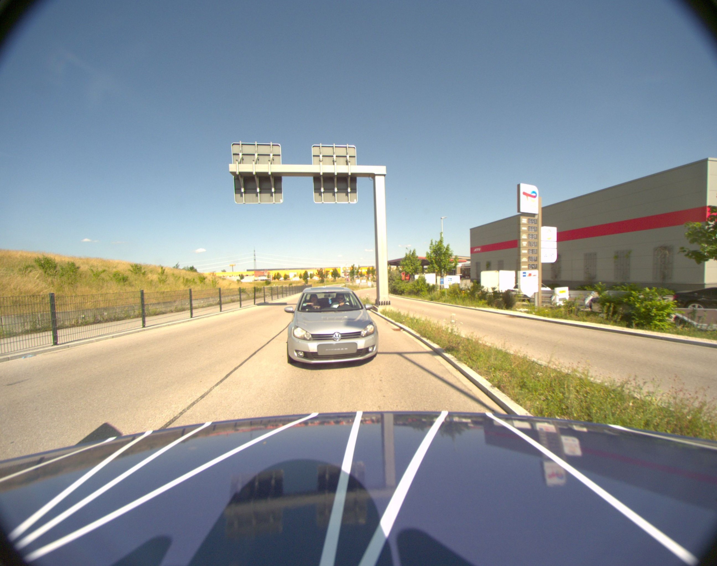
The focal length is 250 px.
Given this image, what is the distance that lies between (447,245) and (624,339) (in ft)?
47.1

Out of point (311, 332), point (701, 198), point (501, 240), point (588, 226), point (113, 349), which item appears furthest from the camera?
point (501, 240)

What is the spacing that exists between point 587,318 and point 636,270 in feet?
53.6

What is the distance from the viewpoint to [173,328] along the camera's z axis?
9977mm

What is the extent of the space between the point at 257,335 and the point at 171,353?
243 cm

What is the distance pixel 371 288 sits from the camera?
4978cm

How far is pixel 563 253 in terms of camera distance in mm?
25816

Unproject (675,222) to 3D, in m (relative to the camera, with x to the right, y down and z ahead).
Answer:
(22.32, -4.50, 17.80)

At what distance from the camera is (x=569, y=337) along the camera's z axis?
7292 millimetres

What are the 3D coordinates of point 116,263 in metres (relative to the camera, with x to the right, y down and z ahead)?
(-27.67, -2.55, 28.66)

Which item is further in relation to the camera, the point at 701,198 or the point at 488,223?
the point at 488,223

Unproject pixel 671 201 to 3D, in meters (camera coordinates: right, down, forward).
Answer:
(22.16, -6.01, 17.92)

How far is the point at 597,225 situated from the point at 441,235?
14467 millimetres

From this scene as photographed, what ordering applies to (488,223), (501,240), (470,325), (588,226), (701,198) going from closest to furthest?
(470,325) → (701,198) → (588,226) → (501,240) → (488,223)

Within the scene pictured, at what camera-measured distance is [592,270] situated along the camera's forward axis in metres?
23.3

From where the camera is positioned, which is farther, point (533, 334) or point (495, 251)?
point (495, 251)

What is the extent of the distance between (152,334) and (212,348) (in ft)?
12.4

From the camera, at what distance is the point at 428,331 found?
6.73 m

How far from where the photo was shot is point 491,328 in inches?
343

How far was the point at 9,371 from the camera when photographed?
5067 millimetres

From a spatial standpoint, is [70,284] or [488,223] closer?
[70,284]

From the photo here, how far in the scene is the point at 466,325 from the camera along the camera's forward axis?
31.5 ft

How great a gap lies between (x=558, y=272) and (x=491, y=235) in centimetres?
1146
